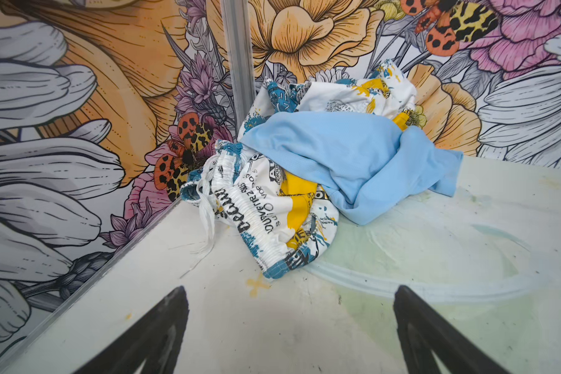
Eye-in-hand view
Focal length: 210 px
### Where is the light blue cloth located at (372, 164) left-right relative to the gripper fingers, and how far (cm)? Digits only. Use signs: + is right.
+10.4

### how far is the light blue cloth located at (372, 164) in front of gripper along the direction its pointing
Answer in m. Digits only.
0.181

